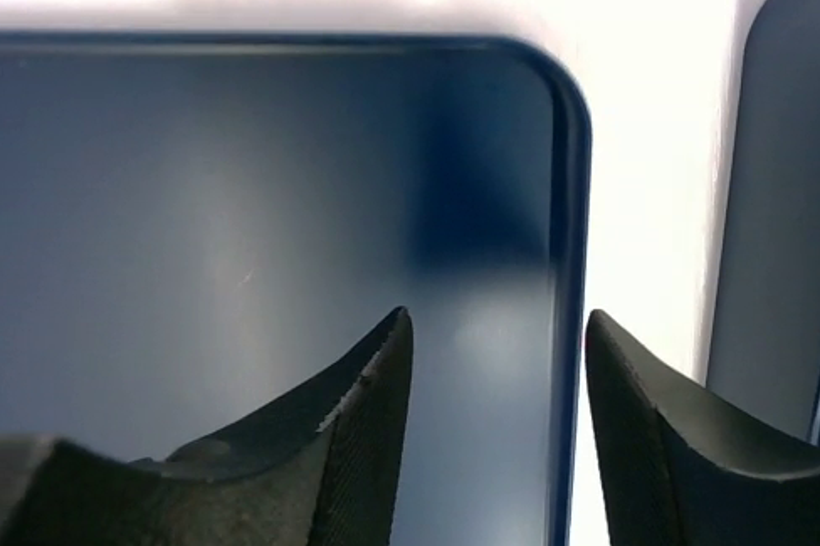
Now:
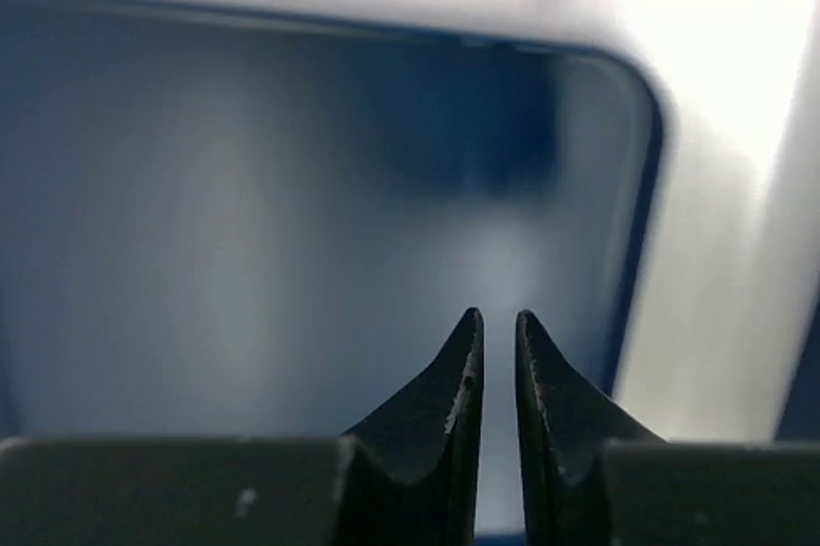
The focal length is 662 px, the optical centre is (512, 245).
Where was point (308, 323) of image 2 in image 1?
[142, 391]
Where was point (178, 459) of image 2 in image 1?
on the gripper
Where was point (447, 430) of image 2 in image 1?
on the gripper
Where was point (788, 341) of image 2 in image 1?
[698, 370]
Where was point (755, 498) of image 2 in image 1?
on the gripper
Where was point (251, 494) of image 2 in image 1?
on the gripper
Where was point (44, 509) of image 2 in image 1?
on the gripper
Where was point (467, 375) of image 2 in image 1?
on the gripper
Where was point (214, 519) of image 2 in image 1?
on the gripper
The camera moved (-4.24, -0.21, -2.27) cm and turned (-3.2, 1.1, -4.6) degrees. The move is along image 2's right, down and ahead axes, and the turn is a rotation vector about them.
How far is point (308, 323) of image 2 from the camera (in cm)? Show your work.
Same point in image 1: (142, 391)
Lens distortion: small
Without the rotation = (142, 391) rotated by (3.2, -1.1, 4.6) degrees = (120, 324)
Disparity in x = 120 - 308 = -188 px
Pixels from centre = 120 - 512 = -392 px
Depth = (focal length × move right - pixels from centre × move ahead) / disparity = (662 × (-4.24) - (-392) × (-2.27)) / (-188) = (-2806.88 - 889.84) / (-188) = -3696.72 / (-188) = 19.7 cm
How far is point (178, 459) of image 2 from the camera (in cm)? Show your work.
Same point in image 1: it moves with the camera, so can't triangulate
Depth by eye ≈ 3.4 cm
